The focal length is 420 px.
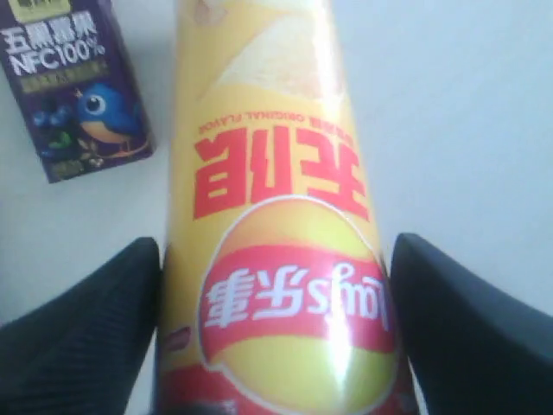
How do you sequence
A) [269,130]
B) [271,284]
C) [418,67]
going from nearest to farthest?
1. [271,284]
2. [269,130]
3. [418,67]

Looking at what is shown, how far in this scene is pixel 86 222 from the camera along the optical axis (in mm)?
232

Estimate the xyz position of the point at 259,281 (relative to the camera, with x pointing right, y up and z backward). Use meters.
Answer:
(-0.003, -0.019, -0.087)

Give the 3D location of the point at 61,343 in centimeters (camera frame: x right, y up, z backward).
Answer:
(-3.6, -2.6, -7.2)

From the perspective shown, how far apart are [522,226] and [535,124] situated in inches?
2.67

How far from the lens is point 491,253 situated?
28.7cm

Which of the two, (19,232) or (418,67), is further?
(418,67)

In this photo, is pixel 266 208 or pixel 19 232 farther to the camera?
pixel 19 232

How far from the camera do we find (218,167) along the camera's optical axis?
0.105m

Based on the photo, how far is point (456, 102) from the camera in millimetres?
263

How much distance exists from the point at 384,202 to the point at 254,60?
0.560 feet

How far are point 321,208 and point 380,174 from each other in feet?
0.566

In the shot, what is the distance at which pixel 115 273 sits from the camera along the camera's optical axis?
93mm

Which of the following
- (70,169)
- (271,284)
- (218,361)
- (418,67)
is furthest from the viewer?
(418,67)

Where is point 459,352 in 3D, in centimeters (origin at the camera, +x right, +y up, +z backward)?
(3.7, -3.3, -8.6)

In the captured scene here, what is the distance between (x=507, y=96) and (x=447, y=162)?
0.182 feet

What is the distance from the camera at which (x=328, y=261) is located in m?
0.092

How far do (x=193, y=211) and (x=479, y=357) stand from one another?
68 mm

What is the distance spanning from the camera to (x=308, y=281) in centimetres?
8.8

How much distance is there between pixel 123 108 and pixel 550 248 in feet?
0.948

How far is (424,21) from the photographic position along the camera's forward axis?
249 millimetres

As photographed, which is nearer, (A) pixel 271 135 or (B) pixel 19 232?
(A) pixel 271 135

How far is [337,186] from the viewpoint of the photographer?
0.343 ft
